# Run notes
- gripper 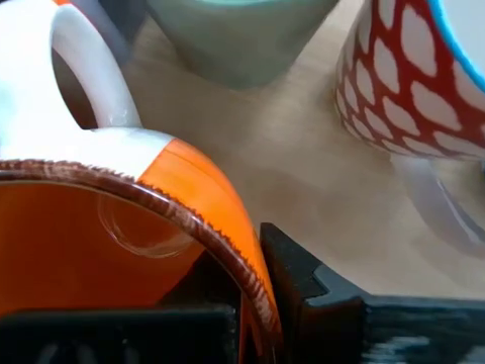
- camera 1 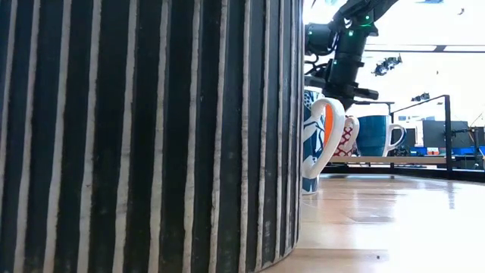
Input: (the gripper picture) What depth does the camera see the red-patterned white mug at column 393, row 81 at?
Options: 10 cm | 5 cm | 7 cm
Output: 10 cm
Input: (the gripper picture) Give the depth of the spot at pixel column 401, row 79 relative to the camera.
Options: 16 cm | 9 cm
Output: 9 cm
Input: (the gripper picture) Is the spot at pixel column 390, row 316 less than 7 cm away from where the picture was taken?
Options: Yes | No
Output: Yes
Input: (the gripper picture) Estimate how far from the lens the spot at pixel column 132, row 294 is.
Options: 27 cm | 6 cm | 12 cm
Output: 12 cm
